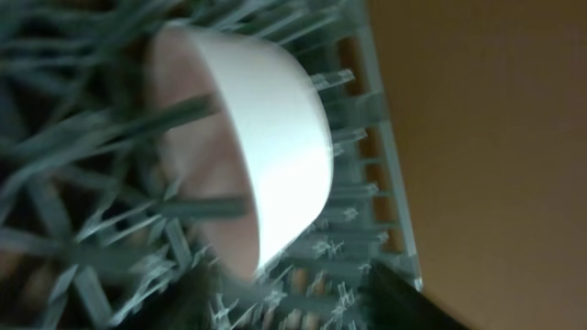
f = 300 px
Camera distance of the surface at (373, 280)? Give it in cm. -> Depth: 9.0 cm.
Estimate how far from the lens the surface at (168, 306) is. Give it in cm. -> Approximately 6.2 cm.
Give me the depth of the surface at (165, 166). Give it in cm. -> Depth: 19.9 cm.
